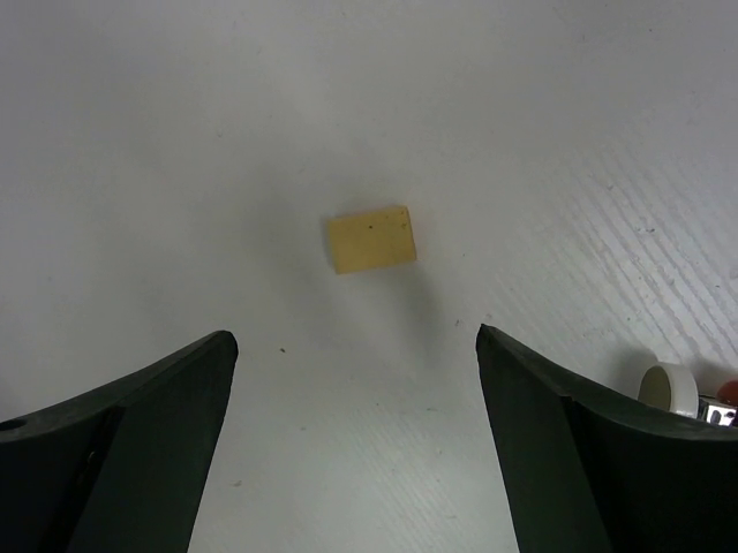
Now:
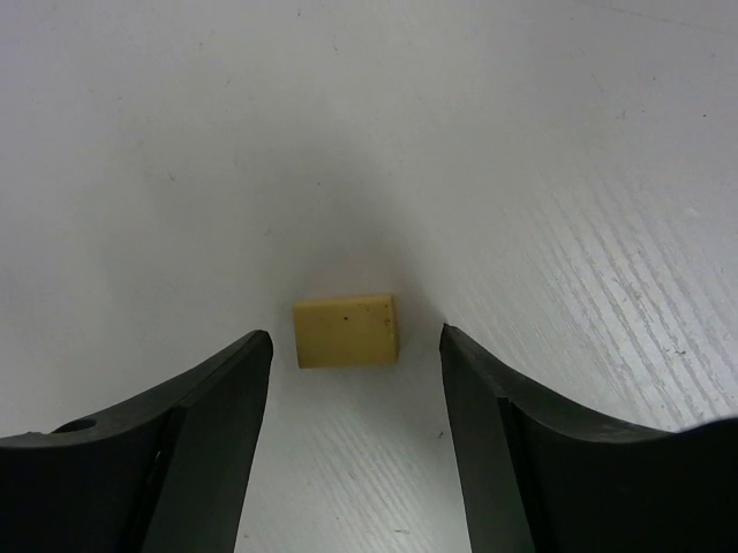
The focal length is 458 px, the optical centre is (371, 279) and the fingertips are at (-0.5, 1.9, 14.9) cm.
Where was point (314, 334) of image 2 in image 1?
[344, 243]
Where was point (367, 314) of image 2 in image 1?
[387, 221]
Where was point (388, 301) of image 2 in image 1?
[403, 209]
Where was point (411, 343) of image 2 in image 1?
[426, 245]
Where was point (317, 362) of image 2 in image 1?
[349, 267]
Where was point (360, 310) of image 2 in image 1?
[381, 218]
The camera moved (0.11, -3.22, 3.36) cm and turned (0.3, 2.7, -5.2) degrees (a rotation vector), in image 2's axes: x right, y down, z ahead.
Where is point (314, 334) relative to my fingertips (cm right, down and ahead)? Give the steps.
In image 1: (344, 243)
Lens distortion: small
Corrected for the turn = (344, 243) rotated by (-0.3, -2.7, 5.2) degrees = (326, 242)
Parallax in y = 242 - 334 = -92 px
Pixels from centre = 242 - 279 = -37 px
Depth = (focal length * move down - pixels from centre * move ahead) / parallax = (458 * (-3.22) - (-37) * 3.36) / (-92) = (-1474.76 - (-124.32)) / (-92) = -1350.44 / (-92) = 14.7 cm
Right of the camera = (x - centre x) * depth / focal length = (314 - 371) * 14.7 / 458 = -1.8 cm
Down from the camera = (y - centre y) * depth / focal length = (334 - 279) * 14.7 / 458 = 1.8 cm
From the fingertips = (right, down, depth) - fingertips = (-1.8, 1.8, 14.7) - (-0.5, 1.9, 14.9) = (-1.3, -0.1, -0.2) cm
Between the fingers? yes
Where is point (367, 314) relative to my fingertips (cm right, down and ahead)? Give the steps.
In image 1: (387, 221)
Lens distortion: small
Corrected for the turn = (387, 221) rotated by (-0.3, -2.7, 5.2) degrees = (371, 224)
Parallax in y = 224 - 314 = -90 px
Pixels from centre = 224 - 279 = -55 px
Depth = (focal length * move down - pixels from centre * move ahead) / parallax = (458 * (-3.22) - (-55) * 3.36) / (-90) = (-1474.76 - (-184.8)) / (-90) = -1289.96 / (-90) = 14.3 cm
Right of the camera = (x - centre x) * depth / focal length = (367 - 371) * 14.3 / 458 = -0.1 cm
Down from the camera = (y - centre y) * depth / focal length = (314 - 279) * 14.3 / 458 = 1.1 cm
From the fingertips = (right, down, depth) - fingertips = (-0.1, 1.1, 14.3) - (-0.5, 1.9, 14.9) = (0.4, -0.8, -0.6) cm
Between the fingers? maybe
